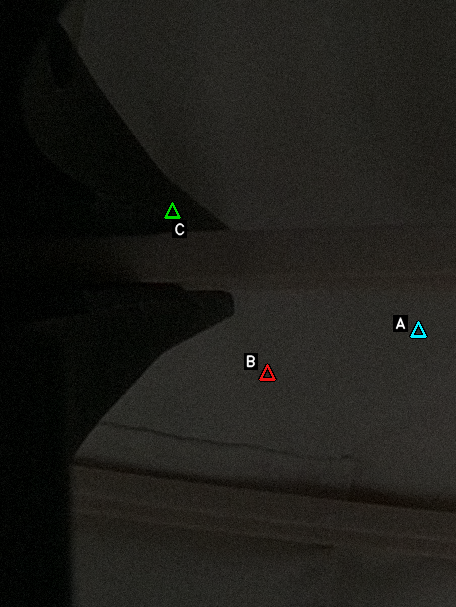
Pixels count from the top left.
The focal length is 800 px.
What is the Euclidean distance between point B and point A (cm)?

approximately 3.7 centimeters

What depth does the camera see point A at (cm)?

approximately 18.4 centimeters

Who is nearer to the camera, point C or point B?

point C

